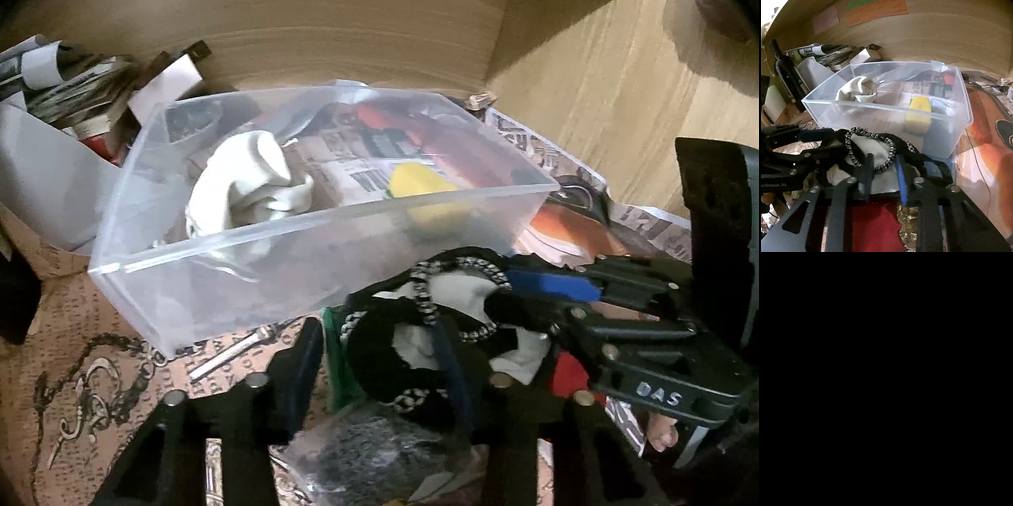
more distant: the crumpled white cloth at pixel (x=858, y=90) or the red cloth at pixel (x=875, y=223) = the crumpled white cloth
depth at the yellow sponge at pixel (x=920, y=103) = 0.182 metres
depth reading for point (x=884, y=172) = 0.109 metres
point (x=901, y=161) distance from lens = 0.102 metres
nearer item, point (x=883, y=74) vs point (x=919, y=115) = point (x=919, y=115)
sensor-to-point (x=880, y=88) distance = 0.299 metres
point (x=860, y=160) camera distance = 0.125 metres
